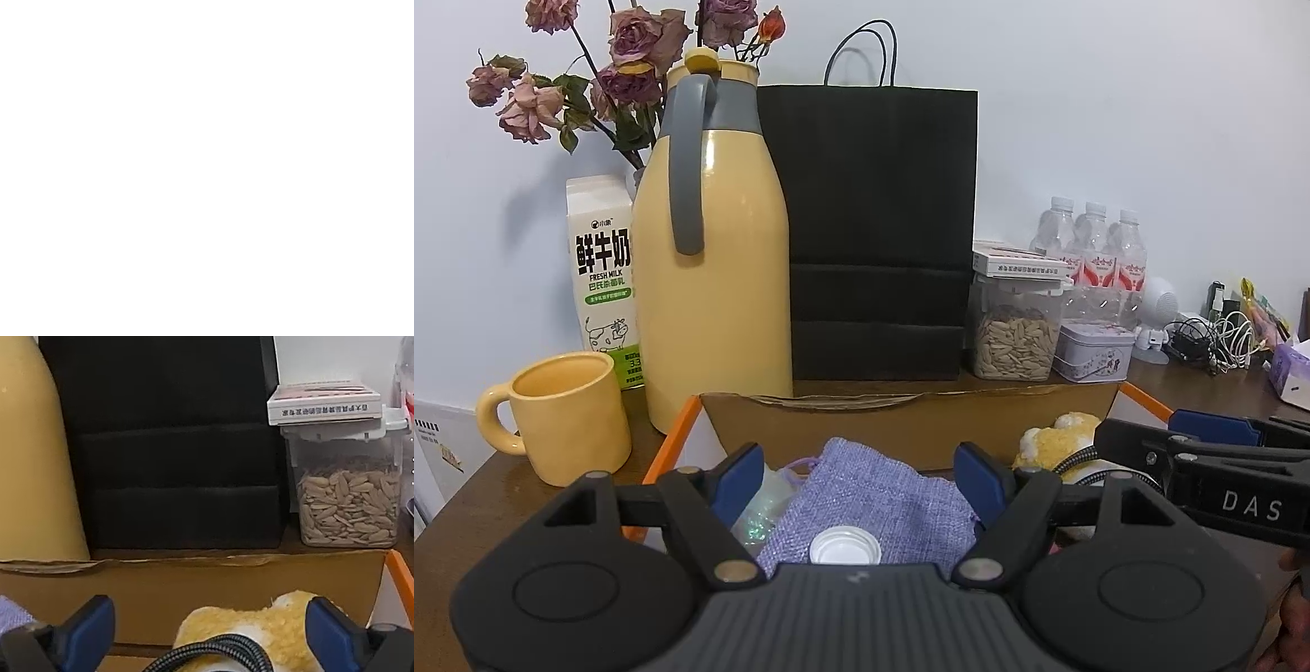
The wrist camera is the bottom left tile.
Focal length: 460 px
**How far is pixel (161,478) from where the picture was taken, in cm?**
48 centimetres

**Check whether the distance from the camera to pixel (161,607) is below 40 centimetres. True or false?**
true

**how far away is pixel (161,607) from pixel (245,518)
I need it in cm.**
20 centimetres

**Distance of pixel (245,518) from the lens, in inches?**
18 inches

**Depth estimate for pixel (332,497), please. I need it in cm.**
42 centimetres

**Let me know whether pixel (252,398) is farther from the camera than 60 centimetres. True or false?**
false

